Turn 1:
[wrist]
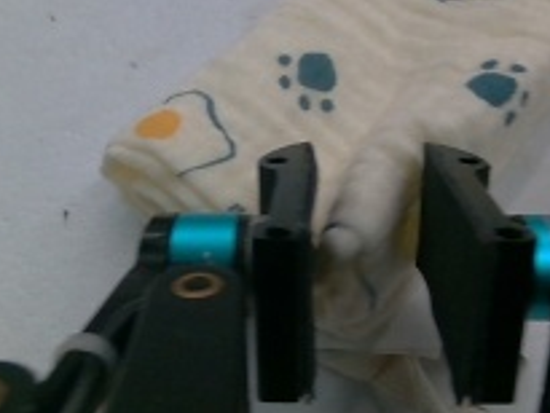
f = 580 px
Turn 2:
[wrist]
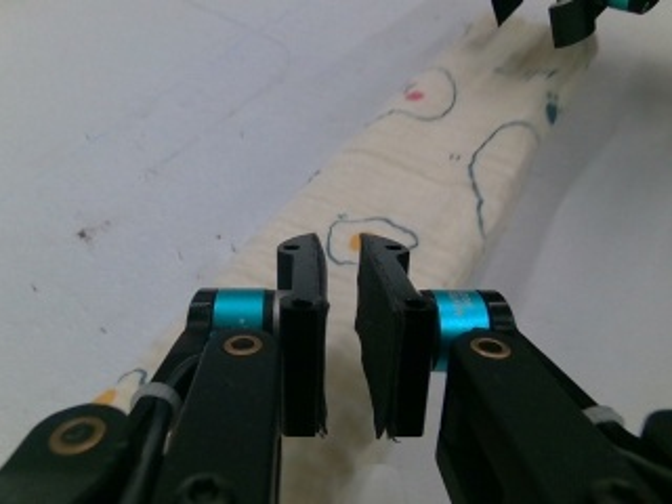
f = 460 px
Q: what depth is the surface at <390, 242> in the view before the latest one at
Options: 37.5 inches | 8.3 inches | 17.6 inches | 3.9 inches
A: 3.9 inches
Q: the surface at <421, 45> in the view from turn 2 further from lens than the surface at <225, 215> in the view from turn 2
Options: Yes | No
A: Yes
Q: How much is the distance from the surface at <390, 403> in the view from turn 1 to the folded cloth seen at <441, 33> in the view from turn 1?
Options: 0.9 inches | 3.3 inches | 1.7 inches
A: 3.3 inches
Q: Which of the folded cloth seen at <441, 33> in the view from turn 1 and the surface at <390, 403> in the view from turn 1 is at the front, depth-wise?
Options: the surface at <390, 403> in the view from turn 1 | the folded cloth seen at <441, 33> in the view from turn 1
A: the surface at <390, 403> in the view from turn 1
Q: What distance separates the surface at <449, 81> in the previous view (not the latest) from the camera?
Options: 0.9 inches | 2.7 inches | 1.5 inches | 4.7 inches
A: 4.7 inches
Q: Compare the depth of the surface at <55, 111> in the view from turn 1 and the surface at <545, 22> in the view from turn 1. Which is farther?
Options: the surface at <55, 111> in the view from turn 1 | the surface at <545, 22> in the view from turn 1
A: the surface at <55, 111> in the view from turn 1
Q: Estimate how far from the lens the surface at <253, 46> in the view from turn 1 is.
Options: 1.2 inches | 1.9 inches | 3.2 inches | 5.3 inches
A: 5.3 inches
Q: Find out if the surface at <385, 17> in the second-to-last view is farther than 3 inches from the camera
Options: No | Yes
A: Yes
